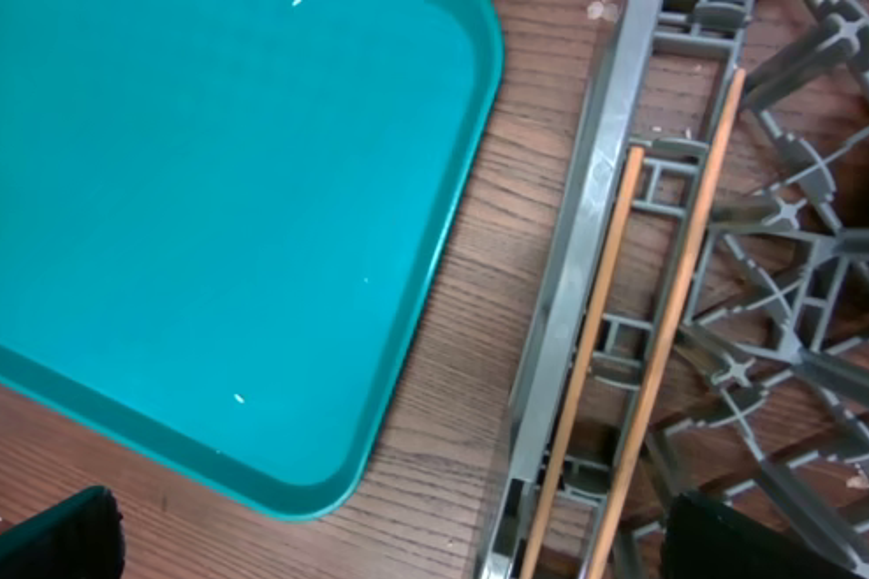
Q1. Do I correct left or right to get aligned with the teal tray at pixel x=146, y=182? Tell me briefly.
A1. Easy: left.

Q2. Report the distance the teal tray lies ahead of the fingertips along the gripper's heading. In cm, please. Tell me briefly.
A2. 26.8 cm from the fingertips.

